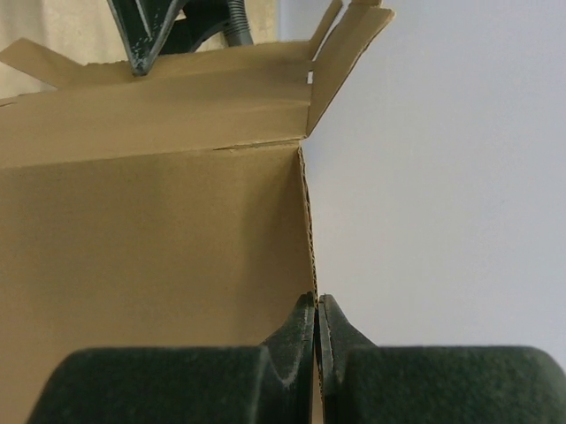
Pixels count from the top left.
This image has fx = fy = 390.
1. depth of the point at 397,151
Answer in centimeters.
70.8 centimeters
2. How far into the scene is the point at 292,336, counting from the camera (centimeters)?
9.3 centimeters
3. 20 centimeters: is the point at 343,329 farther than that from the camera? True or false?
False
